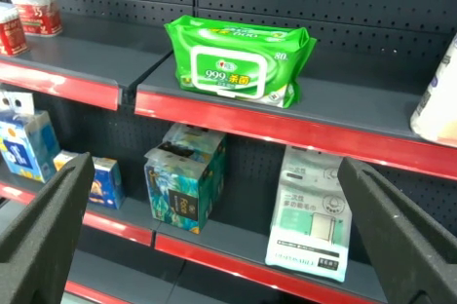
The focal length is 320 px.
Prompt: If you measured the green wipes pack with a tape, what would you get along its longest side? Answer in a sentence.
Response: The estimated length of the green wipes pack is 189 millimeters.

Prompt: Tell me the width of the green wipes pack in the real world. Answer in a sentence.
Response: The real-world width of the green wipes pack is close to 109 millimeters.

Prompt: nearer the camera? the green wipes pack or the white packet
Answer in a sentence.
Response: Of the green wipes pack and the white packet, the shallower in depth is the green wipes pack.

